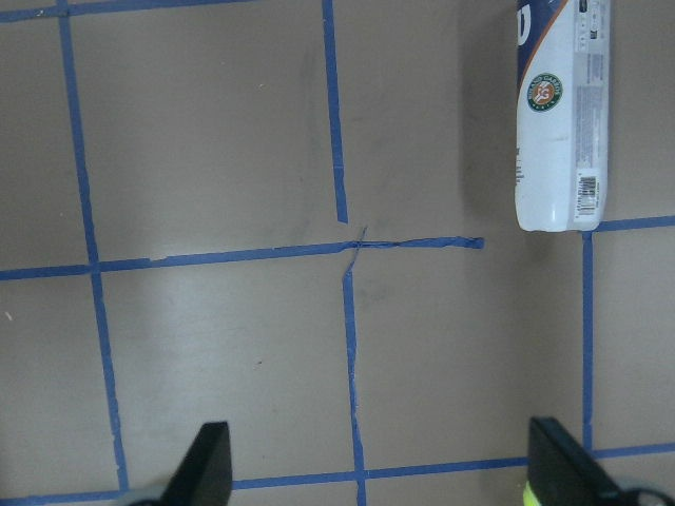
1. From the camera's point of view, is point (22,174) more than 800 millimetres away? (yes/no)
no
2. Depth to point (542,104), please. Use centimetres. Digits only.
40.4
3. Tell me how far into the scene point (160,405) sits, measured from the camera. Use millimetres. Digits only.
496
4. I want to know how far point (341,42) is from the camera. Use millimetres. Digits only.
454
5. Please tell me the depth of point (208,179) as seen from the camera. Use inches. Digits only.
18.4
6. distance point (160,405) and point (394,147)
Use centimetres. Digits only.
34.7
